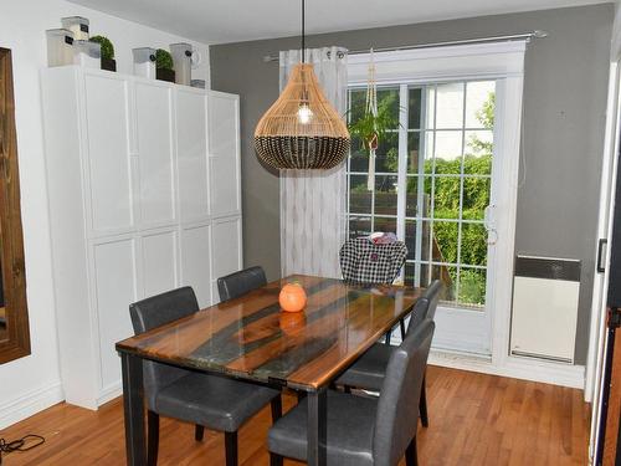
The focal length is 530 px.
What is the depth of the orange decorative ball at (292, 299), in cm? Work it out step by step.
Opposite edges: (292, 282), (292, 312)
True size: about 15.3 cm
Size in pixels = 312 - 282 = 30 px
Distance from the camera = focal length * true size / size in pixels = 530 * 15.3 / 30 = 270.3 cm
